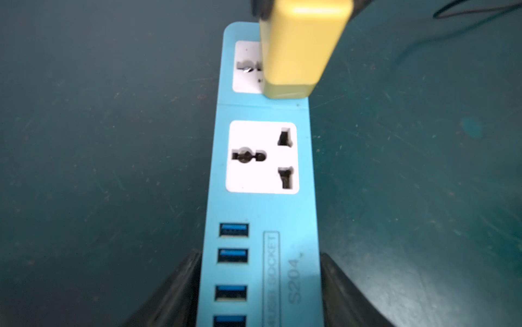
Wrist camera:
- How close are the fingertips to the light-blue power strip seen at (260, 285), distance-wise?
[A] 39 millimetres [B] 22 millimetres
- [B] 22 millimetres
- sideways offset the yellow plug block vs gripper
(Unit: millimeters)
- 16 millimetres right
- What distance separates the yellow plug block from the camera?
[A] 259 millimetres [B] 64 millimetres [C] 522 millimetres [D] 129 millimetres
- [B] 64 millimetres
